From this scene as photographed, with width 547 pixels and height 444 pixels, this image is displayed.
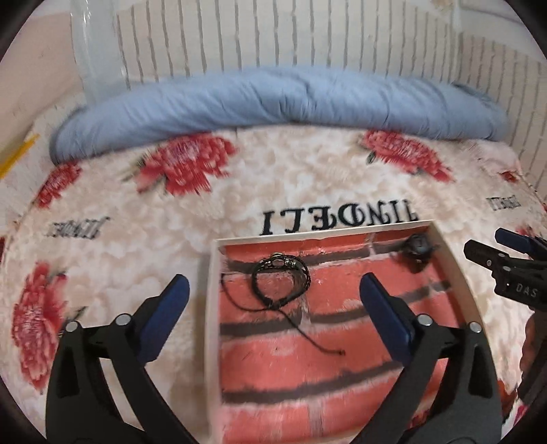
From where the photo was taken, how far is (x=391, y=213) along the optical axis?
321mm

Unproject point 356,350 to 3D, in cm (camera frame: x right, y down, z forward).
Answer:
(8.9, 13.8, 18.3)

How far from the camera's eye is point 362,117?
52.3 cm

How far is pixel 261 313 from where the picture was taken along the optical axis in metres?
0.218

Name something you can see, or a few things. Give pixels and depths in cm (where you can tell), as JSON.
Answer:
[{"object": "black braided bracelet", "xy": [281, 278]}, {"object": "shallow white-walled tray", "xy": [209, 308], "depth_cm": 19.2}, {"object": "rolled blue quilt", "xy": [274, 98], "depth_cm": 49.7}, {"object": "floral blanket", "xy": [120, 239], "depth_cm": 28.9}]

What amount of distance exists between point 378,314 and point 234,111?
56.6cm

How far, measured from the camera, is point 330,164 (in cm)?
41.8

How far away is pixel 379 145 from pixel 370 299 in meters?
0.520

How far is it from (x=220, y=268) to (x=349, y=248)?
17.2 centimetres

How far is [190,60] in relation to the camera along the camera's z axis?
0.684 meters

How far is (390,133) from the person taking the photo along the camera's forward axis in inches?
21.66

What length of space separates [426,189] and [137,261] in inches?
21.32

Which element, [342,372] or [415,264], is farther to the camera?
[415,264]

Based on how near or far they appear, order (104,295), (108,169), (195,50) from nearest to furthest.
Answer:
1. (104,295)
2. (108,169)
3. (195,50)

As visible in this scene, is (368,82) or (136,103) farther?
(368,82)

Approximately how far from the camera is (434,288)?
0.222 meters

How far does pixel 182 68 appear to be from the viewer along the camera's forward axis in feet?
2.310

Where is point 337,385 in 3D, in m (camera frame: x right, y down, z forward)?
(0.064, 0.165, 0.159)
